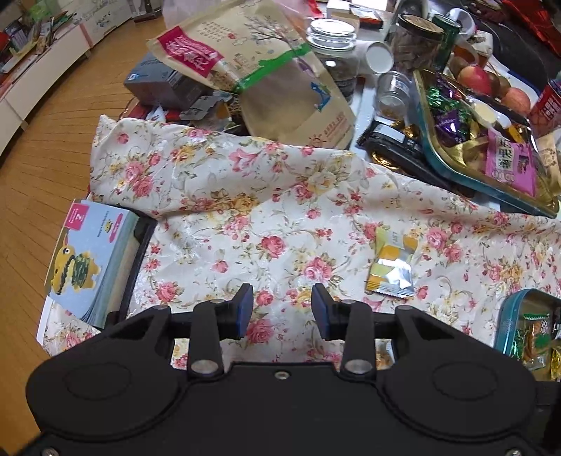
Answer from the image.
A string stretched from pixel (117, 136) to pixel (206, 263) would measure 18.1cm.
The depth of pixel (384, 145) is 28.5cm.
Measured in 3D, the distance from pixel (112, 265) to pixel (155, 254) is 5.4cm.
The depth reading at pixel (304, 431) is 4.1cm.
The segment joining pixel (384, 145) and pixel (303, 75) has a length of 12.4cm.
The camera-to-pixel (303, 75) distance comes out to 25.3cm.
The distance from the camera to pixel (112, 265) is 22.8cm.
